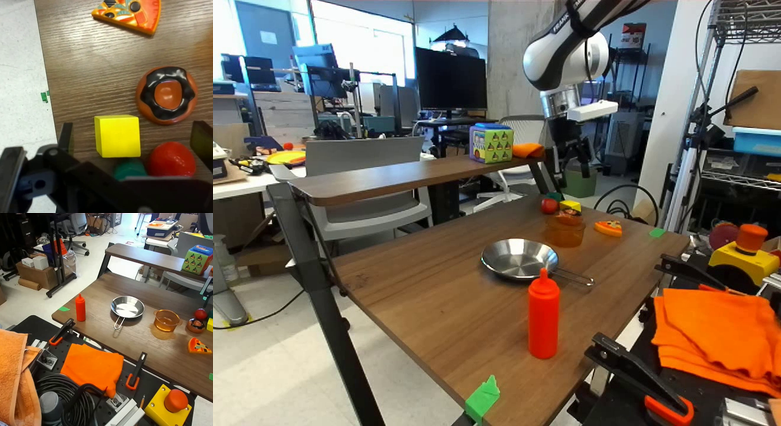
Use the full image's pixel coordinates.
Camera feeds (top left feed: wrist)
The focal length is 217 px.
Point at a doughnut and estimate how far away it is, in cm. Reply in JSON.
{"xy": [189, 88], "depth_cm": 20.8}
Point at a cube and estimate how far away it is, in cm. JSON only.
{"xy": [119, 139], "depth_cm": 21.8}
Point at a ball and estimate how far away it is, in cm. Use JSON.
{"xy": [172, 160], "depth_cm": 20.5}
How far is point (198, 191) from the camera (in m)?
0.09
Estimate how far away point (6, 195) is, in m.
0.08
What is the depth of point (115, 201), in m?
0.07
